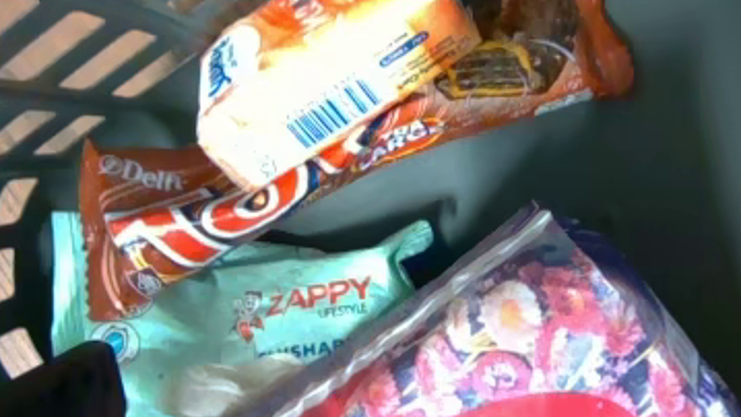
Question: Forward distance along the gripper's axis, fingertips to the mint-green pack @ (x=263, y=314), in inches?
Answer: The mint-green pack @ (x=263, y=314): 3.4 inches.

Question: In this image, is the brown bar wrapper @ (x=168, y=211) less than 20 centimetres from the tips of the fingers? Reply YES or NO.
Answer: YES

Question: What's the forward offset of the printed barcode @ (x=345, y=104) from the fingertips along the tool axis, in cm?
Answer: Around 9.0 centimetres forward.

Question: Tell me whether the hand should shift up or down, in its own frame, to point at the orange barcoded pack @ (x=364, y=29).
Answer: Move the gripper up.

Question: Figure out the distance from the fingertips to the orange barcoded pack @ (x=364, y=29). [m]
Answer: Something like 0.099 metres.

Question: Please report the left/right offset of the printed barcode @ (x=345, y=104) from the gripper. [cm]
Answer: That's 2.3 centimetres left.

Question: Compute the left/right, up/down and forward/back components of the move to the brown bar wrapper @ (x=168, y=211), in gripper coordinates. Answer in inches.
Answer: It's 2.9 inches left, 1.0 inches down and 3.3 inches forward.

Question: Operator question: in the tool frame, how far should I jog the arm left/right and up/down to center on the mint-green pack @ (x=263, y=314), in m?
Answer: To line the gripper up with the mint-green pack @ (x=263, y=314) in its own frame, it should move 0.052 metres left and 0.061 metres down.

